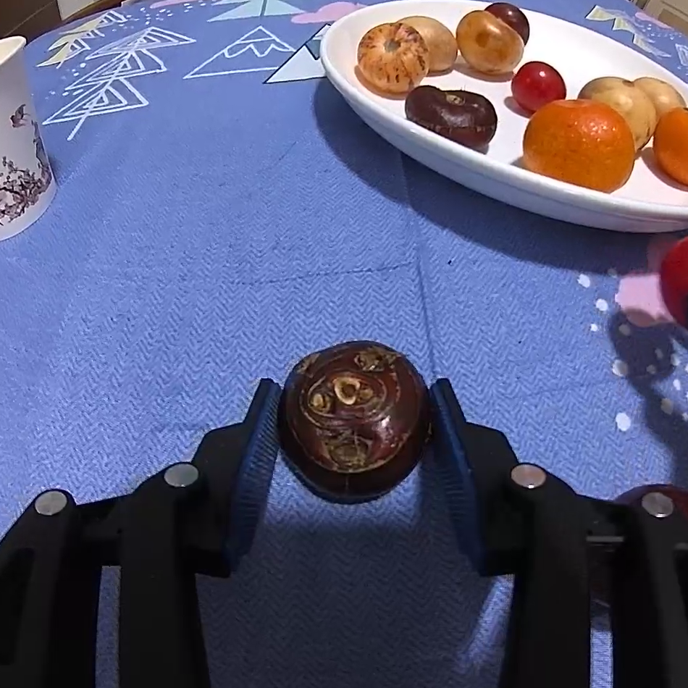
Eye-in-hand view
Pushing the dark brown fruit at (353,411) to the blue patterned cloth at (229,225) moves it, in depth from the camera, farther
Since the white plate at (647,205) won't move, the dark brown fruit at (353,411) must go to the right in the image to meet it.
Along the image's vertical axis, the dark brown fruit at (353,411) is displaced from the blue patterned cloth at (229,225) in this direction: down.
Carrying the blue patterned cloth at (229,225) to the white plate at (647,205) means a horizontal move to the right in the frame.
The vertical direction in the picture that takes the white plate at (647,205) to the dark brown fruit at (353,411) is down.
